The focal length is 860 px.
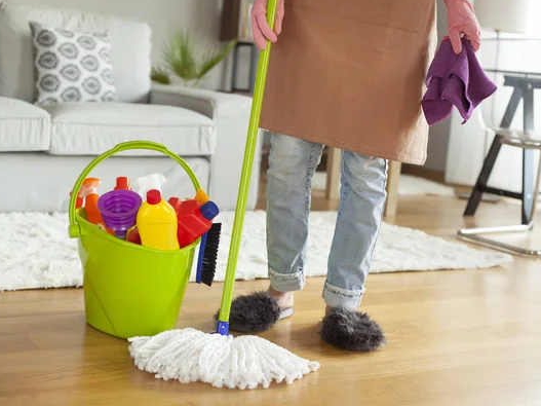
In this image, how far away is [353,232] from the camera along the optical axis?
6.05ft

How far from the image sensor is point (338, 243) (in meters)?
1.87

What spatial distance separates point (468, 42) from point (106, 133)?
167cm

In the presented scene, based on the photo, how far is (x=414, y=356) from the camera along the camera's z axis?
182 centimetres

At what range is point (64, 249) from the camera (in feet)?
8.07

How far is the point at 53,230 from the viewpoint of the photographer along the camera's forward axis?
8.79 feet

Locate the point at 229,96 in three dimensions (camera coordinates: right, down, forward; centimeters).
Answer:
(-16, -43, 345)

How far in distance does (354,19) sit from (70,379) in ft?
2.96

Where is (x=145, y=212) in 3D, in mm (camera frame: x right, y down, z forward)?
(-242, 18, 1662)

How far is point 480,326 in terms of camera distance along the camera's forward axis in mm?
2094

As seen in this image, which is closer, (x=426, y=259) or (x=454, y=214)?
(x=426, y=259)

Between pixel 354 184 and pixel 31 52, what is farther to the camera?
pixel 31 52

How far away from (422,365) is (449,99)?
0.54 m

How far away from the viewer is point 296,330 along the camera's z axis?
6.30 ft

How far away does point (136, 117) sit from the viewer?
3172 mm

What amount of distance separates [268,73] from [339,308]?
0.53 metres

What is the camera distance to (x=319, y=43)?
1783 mm

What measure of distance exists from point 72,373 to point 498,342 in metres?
0.97

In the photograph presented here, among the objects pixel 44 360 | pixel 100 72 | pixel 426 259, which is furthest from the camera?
pixel 100 72

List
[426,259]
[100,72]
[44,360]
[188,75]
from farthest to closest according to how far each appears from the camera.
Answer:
[188,75] → [100,72] → [426,259] → [44,360]

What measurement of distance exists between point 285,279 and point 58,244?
2.91 feet

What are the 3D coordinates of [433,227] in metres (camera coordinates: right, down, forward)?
(0.66, 0.10, 3.48)

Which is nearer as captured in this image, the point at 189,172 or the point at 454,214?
the point at 189,172
